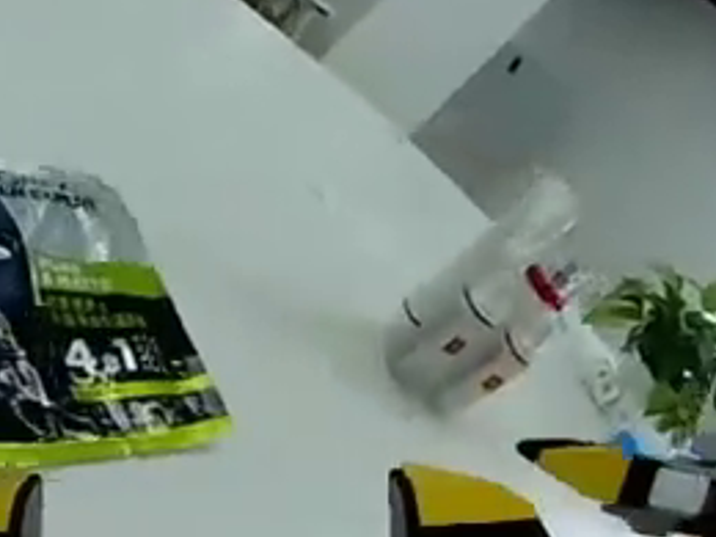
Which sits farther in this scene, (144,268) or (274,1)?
(274,1)

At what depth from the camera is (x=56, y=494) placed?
169mm

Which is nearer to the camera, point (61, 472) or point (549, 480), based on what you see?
point (61, 472)

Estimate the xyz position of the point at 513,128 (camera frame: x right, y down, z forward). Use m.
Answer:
(0.981, -0.820, 3.419)

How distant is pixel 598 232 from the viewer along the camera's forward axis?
9.246 ft

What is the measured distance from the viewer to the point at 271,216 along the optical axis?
0.45 meters

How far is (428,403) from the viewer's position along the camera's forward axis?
0.46 metres

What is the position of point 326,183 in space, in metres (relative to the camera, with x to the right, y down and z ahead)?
(-0.032, -0.089, 0.607)

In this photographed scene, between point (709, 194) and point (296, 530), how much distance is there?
288.3 cm

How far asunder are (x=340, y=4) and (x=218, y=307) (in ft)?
9.21

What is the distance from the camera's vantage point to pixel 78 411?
0.646 ft

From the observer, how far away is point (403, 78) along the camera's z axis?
2853mm

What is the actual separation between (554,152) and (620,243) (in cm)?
71.9

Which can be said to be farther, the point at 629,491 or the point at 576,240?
the point at 576,240

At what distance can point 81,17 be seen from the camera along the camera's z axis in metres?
0.41

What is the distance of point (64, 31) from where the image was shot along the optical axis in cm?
37.7

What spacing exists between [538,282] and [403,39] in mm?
2531

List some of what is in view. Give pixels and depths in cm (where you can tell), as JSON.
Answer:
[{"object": "green-and-dark sachet pack", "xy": [64, 312], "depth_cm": 22.2}, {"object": "small potted plant", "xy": [670, 329], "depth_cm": 104.4}, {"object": "white table", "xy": [210, 37]}]
